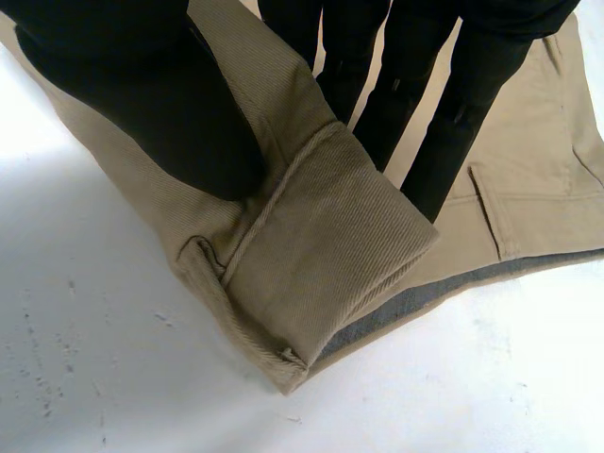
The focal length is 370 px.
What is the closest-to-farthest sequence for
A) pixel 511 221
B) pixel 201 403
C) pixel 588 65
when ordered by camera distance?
pixel 201 403
pixel 511 221
pixel 588 65

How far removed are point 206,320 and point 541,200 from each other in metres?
0.23

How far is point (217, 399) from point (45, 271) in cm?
7.6

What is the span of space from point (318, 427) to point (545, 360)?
15.6 cm

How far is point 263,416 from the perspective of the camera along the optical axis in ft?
0.45

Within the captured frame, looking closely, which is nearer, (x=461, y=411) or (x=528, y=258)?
(x=461, y=411)

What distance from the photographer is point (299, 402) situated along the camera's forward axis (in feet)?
0.47

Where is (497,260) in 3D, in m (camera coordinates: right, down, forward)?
(0.115, 0.022, 0.214)

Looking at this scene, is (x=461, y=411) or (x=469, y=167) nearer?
(x=461, y=411)

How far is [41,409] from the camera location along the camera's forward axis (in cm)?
12.1

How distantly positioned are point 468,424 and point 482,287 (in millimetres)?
73

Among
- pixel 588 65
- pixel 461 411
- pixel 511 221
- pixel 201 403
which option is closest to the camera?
pixel 201 403

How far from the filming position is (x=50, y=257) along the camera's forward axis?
0.422ft

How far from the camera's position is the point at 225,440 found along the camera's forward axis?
133mm

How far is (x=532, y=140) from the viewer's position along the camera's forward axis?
258 mm

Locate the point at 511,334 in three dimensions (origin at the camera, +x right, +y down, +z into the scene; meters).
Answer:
(0.122, 0.063, 0.210)

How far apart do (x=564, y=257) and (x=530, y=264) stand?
0.04 m

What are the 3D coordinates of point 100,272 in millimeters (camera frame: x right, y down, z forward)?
(-72, 18, 134)

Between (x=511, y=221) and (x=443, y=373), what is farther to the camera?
(x=511, y=221)

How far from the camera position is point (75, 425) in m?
0.12

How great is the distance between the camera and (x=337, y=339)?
6.30 inches

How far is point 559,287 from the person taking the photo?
24.5cm

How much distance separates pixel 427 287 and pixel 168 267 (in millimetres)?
128
